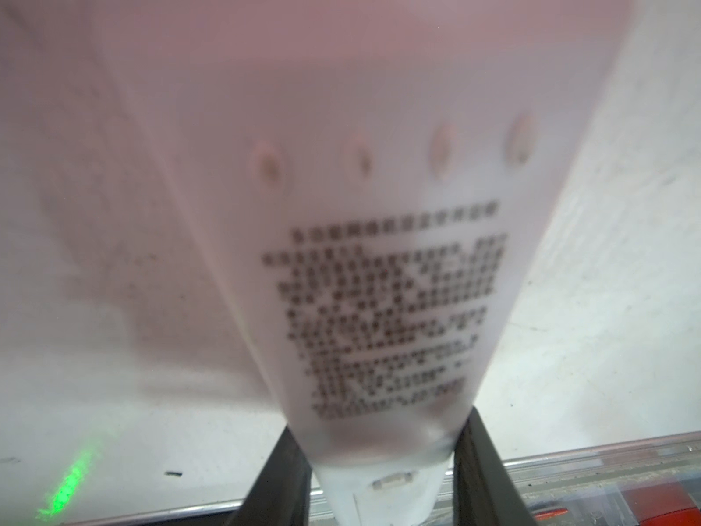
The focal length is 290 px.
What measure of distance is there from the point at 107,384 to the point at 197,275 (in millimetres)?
46

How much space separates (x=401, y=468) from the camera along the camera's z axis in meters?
0.08

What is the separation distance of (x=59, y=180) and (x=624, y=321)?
0.14m

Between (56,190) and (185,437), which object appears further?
(185,437)

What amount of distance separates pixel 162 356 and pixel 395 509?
0.09 metres

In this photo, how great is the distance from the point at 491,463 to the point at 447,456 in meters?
0.02

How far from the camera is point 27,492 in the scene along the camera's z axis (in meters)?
0.12

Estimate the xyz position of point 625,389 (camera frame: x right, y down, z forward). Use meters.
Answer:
(0.122, 0.052, 0.120)

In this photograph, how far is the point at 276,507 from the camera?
0.06m

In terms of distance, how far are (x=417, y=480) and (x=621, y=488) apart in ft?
1.05

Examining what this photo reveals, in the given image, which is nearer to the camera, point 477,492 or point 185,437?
point 477,492

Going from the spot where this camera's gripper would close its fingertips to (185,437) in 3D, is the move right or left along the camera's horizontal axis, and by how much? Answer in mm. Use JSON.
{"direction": "left", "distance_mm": 61}

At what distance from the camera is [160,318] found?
6.6 centimetres

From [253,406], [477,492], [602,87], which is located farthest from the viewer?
[253,406]

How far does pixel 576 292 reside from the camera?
74 mm

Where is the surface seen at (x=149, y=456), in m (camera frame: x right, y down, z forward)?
(-0.069, 0.063, 0.110)

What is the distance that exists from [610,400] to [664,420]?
0.244 feet

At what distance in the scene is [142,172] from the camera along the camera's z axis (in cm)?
4.5

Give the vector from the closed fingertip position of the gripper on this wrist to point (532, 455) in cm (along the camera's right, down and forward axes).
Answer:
(10.3, 5.9, 7.6)

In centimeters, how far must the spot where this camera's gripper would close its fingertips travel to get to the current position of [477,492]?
3.7

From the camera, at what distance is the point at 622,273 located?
2.77 inches

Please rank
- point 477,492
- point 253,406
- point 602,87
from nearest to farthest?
point 602,87 < point 477,492 < point 253,406

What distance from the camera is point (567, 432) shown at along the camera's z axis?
150 millimetres

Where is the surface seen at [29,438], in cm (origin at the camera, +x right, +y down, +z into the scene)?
(-9.1, 4.7, 9.4)

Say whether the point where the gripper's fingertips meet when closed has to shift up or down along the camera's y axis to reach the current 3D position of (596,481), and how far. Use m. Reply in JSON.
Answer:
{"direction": "down", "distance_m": 0.117}

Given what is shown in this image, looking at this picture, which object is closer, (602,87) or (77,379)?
(602,87)

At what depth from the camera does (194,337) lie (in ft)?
0.23
